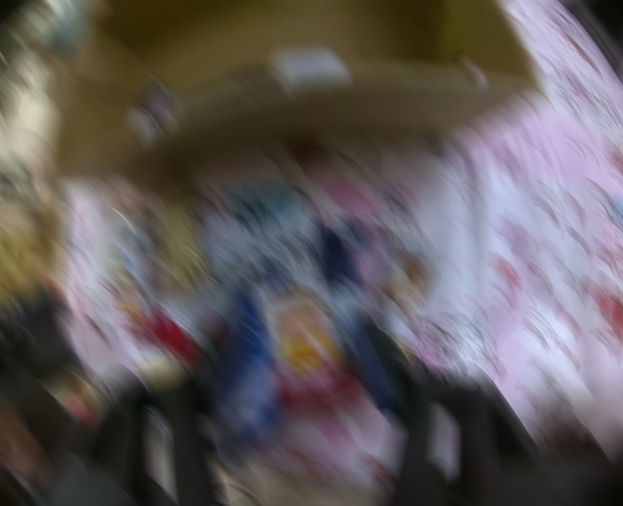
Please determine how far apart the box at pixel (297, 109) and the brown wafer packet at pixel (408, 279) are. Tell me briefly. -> They're about 0.095 meters apart.
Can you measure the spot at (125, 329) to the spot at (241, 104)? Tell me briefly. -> Looks like 0.221 meters.
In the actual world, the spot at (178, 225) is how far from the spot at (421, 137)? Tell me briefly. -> That's roughly 0.162 meters.
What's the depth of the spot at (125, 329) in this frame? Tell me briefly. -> 0.172 meters from the camera.
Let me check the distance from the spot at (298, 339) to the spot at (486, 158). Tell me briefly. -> It comes to 0.151 meters.
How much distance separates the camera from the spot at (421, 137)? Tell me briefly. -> Depth: 0.120 meters.
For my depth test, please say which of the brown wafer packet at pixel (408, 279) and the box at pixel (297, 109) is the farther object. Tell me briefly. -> The brown wafer packet is the farther one.
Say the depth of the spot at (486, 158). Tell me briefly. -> The depth is 0.114 meters.
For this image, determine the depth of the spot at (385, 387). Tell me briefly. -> 0.069 meters or so.
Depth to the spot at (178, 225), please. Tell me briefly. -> It's roughly 0.146 meters from the lens.
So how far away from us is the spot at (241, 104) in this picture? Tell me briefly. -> The camera is 0.063 meters from the spot at (241, 104).
